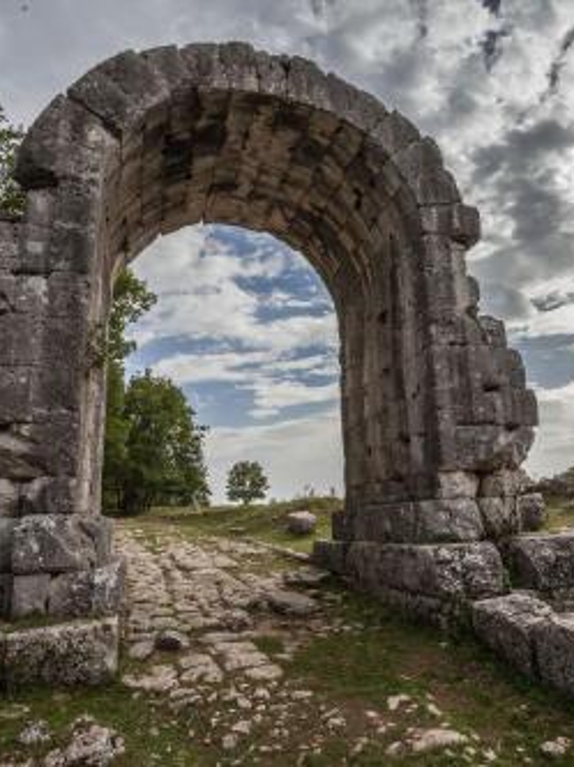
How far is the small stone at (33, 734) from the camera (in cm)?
332.8
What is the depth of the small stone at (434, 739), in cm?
331.6
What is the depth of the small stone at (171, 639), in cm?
494.1
